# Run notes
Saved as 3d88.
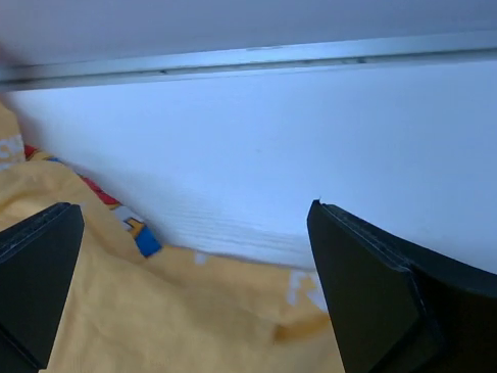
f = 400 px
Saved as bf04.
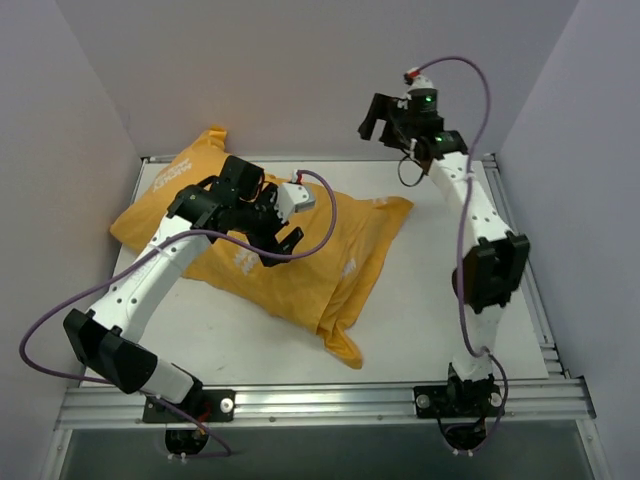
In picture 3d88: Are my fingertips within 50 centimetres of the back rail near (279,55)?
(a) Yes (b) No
(a)
